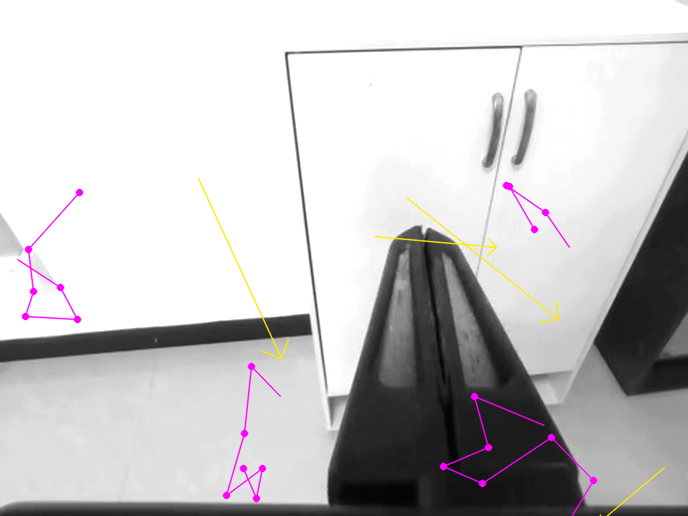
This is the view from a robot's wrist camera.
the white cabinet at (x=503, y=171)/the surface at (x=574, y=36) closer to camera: surface at (x=574, y=36)
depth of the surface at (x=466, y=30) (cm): 53.3
